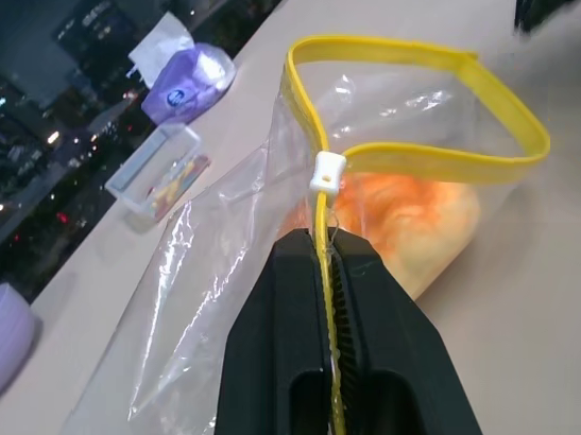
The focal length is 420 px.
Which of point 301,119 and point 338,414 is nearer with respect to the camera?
point 338,414

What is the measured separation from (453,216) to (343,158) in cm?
7.1

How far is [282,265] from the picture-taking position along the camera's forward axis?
76 mm

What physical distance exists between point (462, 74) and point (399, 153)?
5.5 cm

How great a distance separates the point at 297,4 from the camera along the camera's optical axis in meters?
0.710

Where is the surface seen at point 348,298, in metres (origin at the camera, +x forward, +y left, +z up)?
(0.071, -0.010, -0.013)

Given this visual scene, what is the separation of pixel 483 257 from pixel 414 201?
4.0 centimetres

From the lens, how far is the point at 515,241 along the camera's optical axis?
0.159 m

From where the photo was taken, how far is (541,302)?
0.457 feet

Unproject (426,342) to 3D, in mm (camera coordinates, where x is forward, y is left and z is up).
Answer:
(65, -21, -19)

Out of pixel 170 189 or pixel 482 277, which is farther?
pixel 170 189

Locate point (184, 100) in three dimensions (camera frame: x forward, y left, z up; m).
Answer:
(0.600, 0.153, 0.169)

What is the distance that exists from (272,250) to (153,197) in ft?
1.316

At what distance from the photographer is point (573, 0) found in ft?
0.503

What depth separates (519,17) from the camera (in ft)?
0.502

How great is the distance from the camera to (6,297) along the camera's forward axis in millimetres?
393

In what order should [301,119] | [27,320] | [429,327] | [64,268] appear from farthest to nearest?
[64,268]
[27,320]
[301,119]
[429,327]

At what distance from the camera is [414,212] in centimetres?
14.7

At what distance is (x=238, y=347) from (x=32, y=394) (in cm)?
37.9

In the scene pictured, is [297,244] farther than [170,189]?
No

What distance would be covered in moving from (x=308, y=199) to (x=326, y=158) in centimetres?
1.0

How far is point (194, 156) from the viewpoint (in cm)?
46.6

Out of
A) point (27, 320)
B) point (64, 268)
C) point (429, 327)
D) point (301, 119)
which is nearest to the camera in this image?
point (429, 327)
